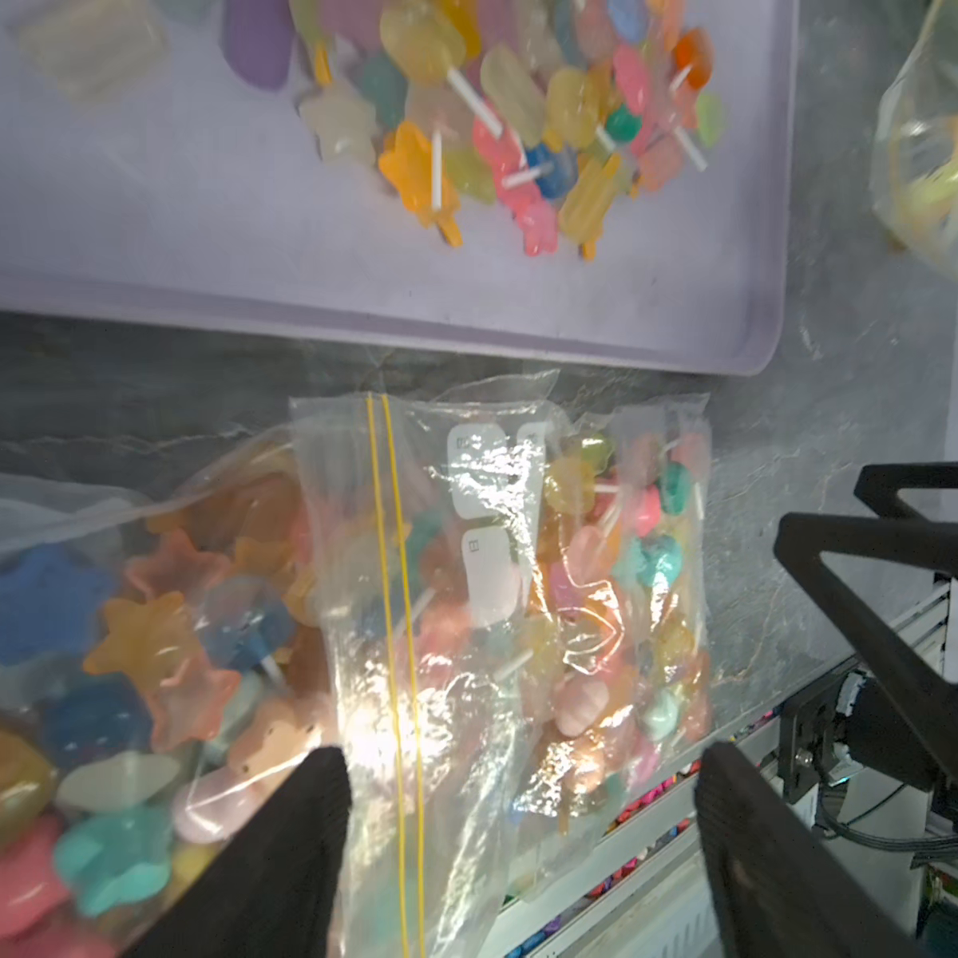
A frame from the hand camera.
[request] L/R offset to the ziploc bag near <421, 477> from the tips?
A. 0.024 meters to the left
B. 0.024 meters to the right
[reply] A.
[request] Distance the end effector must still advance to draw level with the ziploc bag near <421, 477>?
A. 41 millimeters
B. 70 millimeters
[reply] B.
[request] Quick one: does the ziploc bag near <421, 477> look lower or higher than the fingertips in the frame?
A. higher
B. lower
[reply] A.
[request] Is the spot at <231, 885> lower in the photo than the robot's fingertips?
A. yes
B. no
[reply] A.
